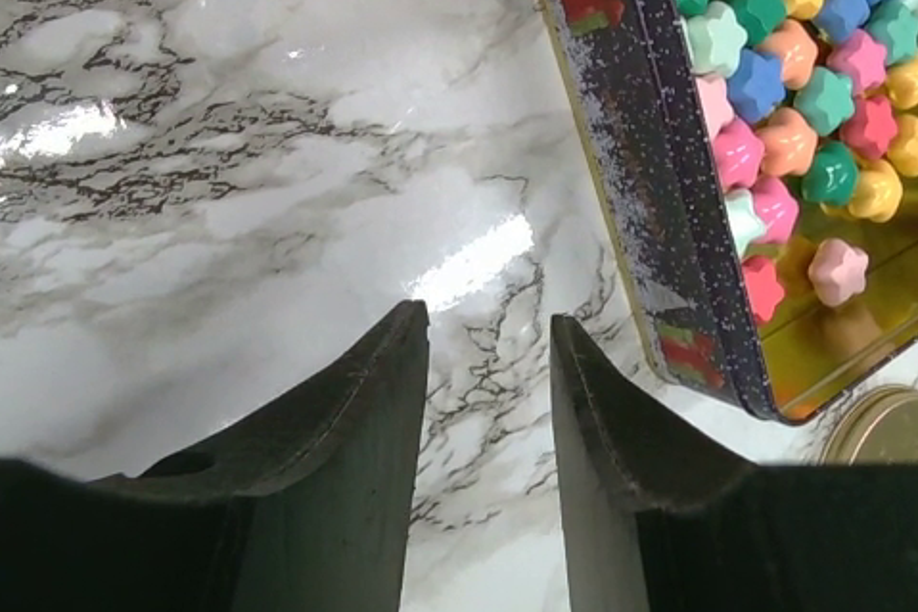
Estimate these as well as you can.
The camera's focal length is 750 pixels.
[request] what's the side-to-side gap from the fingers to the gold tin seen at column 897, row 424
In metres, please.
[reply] It's 0.162 metres right.
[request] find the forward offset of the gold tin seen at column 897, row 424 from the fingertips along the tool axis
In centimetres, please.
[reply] About 5.5 centimetres.
